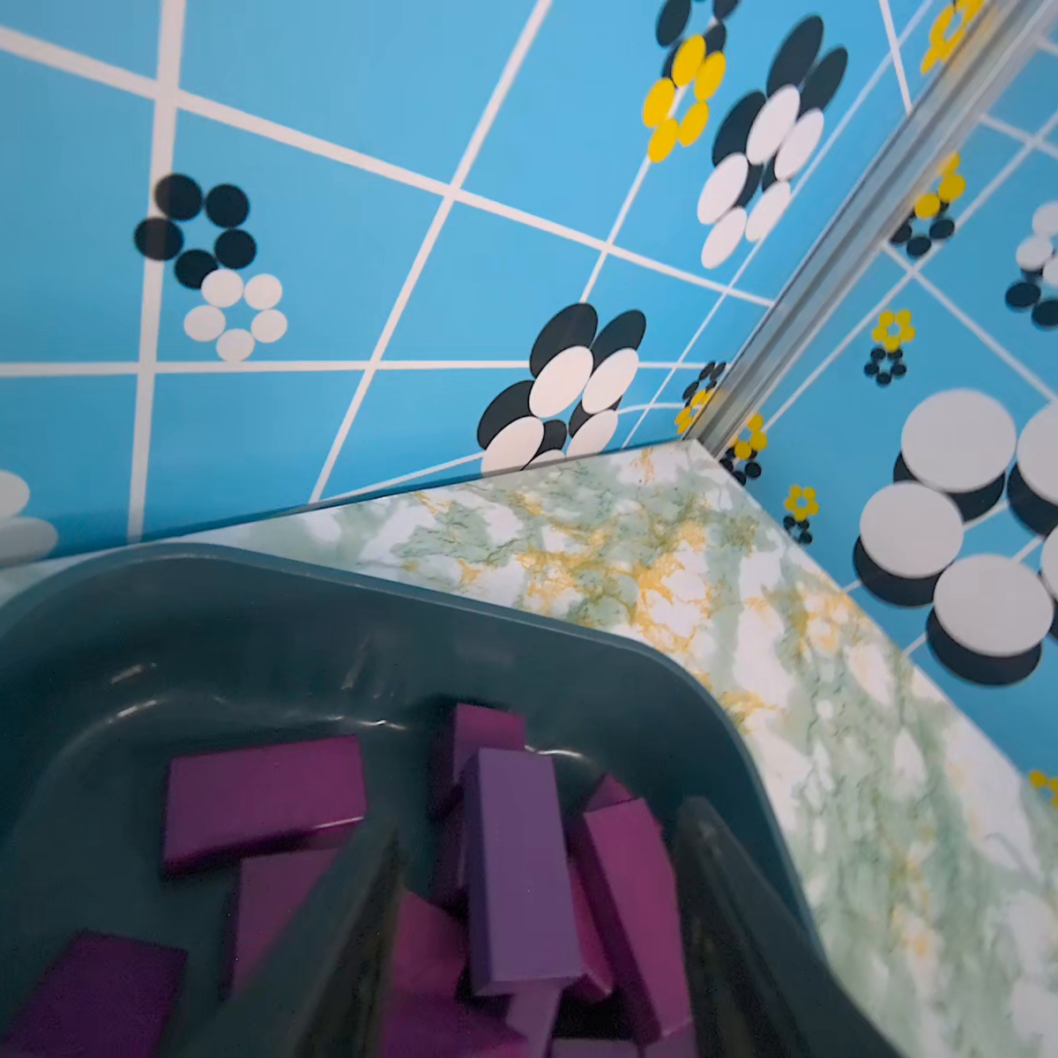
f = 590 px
Please report the distance between the lens and the purple brick at (525,949).
Answer:
16.6cm.
For a 2cm opening, is the purple brick at (525,949) narrow enough? (Y/N)
Answer:
N.
